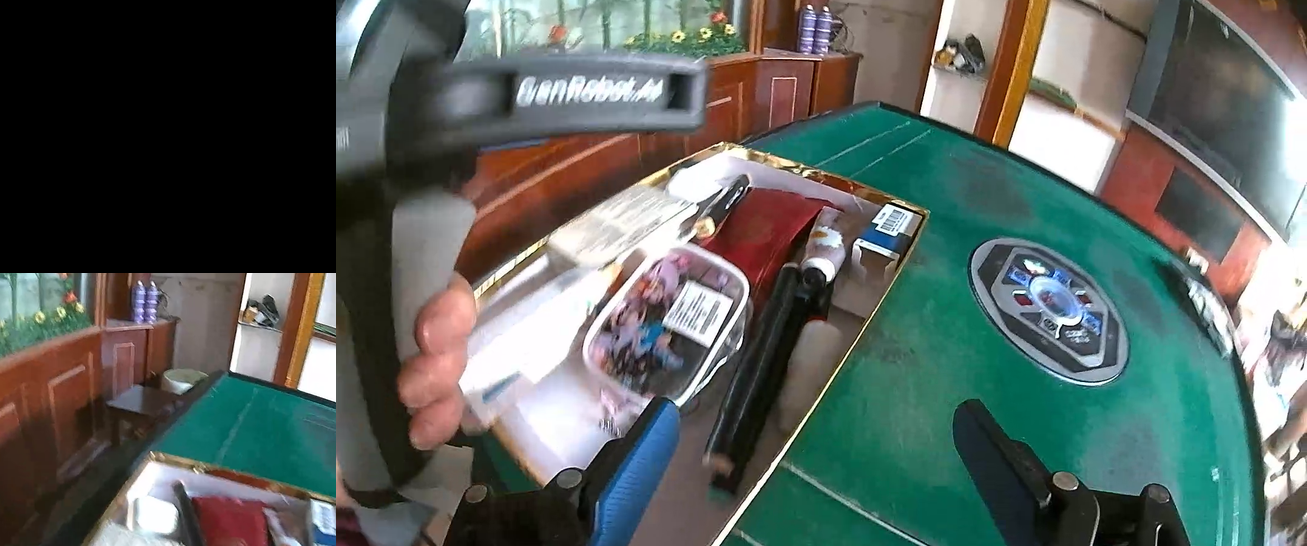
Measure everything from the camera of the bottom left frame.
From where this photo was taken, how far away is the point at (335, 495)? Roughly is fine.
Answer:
0.3 metres
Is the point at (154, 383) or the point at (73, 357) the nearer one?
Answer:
The point at (73, 357)
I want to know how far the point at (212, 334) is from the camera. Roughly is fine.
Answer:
1.7 metres
